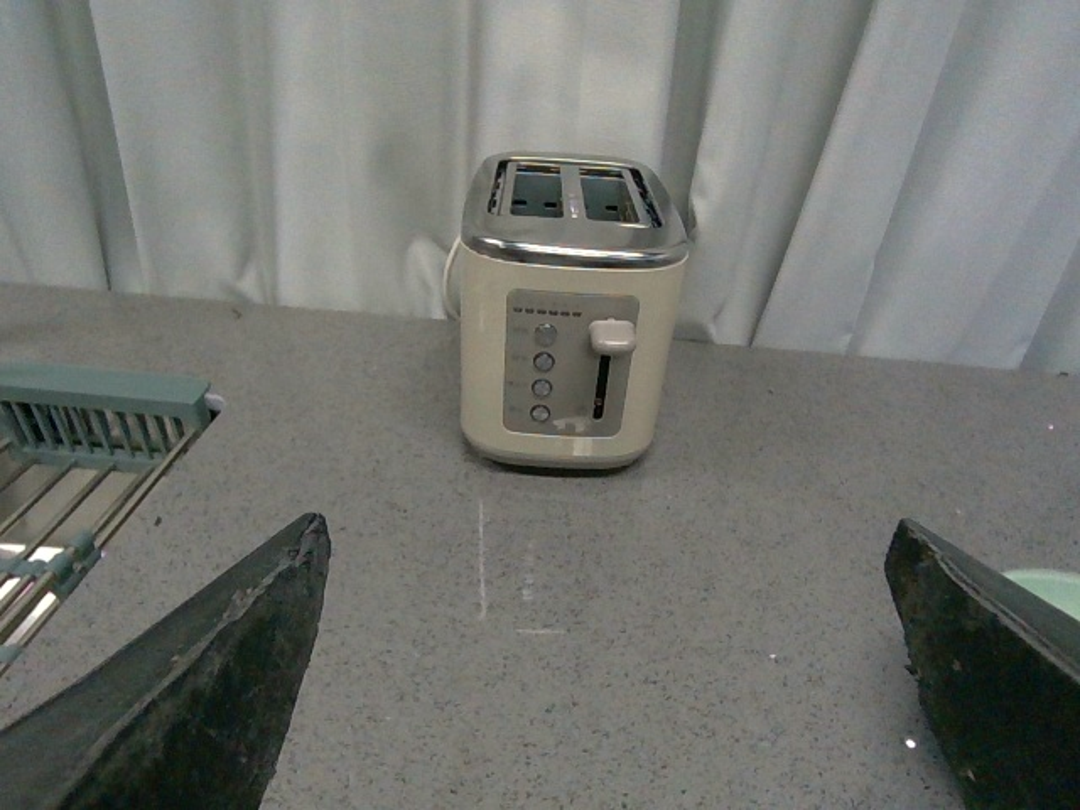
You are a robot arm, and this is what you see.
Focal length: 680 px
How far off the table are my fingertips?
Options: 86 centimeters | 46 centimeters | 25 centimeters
25 centimeters
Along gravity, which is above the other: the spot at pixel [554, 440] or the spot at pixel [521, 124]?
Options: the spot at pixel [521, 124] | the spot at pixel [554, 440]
the spot at pixel [521, 124]
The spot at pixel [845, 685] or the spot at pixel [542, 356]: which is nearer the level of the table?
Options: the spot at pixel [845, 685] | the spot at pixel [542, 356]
the spot at pixel [845, 685]
